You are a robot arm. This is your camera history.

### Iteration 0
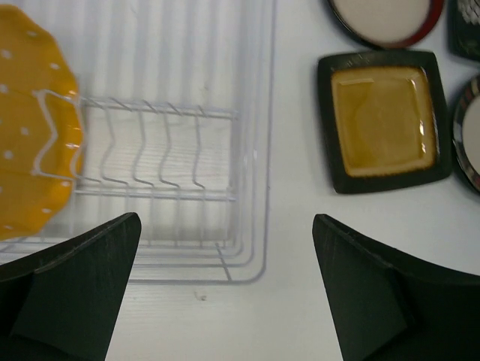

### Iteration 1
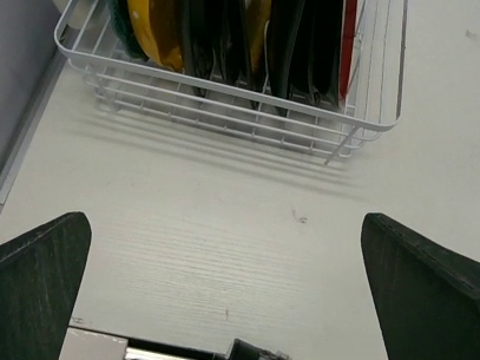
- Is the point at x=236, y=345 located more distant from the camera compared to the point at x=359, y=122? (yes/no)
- no
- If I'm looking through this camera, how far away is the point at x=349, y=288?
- around 44.2cm
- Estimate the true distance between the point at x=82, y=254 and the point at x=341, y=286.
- around 34.1cm
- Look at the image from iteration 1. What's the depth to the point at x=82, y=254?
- around 14.4cm
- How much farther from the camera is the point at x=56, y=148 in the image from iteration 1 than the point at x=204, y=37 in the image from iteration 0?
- 7.8cm
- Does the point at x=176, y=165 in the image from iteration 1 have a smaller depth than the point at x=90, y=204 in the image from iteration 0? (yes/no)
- no
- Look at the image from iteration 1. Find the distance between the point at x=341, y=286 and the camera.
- around 44.2cm
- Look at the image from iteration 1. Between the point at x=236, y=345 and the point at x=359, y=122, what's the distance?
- around 20.7cm
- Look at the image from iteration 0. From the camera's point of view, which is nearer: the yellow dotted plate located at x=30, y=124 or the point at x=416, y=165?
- the yellow dotted plate located at x=30, y=124
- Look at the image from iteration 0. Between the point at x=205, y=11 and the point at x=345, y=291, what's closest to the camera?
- the point at x=345, y=291
